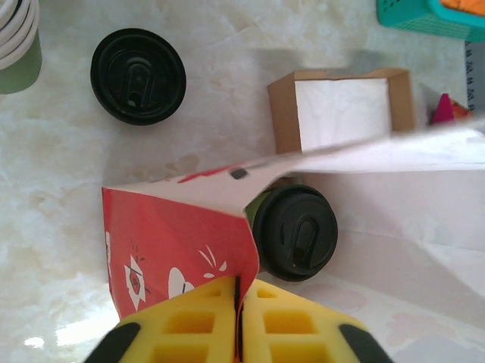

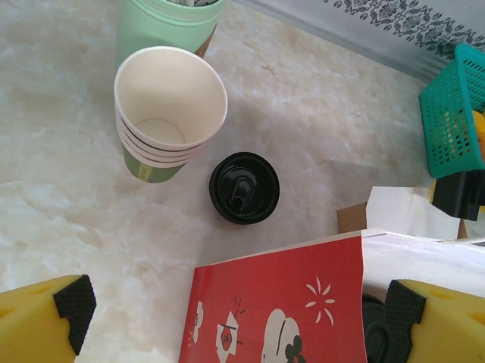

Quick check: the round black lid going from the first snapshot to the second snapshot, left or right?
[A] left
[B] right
B

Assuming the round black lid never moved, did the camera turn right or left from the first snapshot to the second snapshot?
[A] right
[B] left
B

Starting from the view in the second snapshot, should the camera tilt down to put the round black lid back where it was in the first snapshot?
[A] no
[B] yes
B

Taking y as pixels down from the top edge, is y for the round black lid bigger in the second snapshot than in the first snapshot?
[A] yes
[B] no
A

